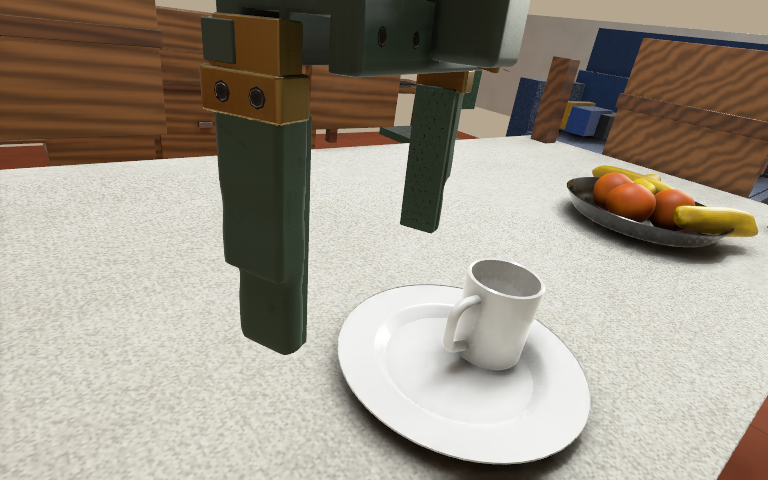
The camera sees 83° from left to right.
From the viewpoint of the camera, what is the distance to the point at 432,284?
57.1 centimetres

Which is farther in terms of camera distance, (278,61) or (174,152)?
(174,152)

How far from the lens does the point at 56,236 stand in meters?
0.594

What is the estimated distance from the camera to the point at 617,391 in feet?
1.523

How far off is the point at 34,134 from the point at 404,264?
4.049ft

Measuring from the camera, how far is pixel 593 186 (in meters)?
1.048

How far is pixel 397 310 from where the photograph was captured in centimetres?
51.6

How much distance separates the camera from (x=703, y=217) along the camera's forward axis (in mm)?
808

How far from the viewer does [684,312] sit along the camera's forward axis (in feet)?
2.083

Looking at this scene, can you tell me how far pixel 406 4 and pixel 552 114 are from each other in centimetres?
165.9

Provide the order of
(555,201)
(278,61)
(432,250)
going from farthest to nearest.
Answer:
(555,201) → (432,250) → (278,61)

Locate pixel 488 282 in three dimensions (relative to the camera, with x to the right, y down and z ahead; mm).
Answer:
(119, 48, 494)

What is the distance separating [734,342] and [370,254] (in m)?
0.511

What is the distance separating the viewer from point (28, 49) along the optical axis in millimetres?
1157

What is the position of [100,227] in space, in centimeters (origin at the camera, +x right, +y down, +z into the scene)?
(-41.3, -1.8, 63.2)

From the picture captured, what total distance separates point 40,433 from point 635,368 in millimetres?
583

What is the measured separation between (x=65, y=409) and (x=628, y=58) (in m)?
3.317

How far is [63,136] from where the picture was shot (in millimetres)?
1284

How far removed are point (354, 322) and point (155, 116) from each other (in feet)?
4.179

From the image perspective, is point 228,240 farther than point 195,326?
No

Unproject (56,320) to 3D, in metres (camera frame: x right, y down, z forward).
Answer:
(-0.339, 0.083, 0.448)

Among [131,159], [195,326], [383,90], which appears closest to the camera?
[195,326]
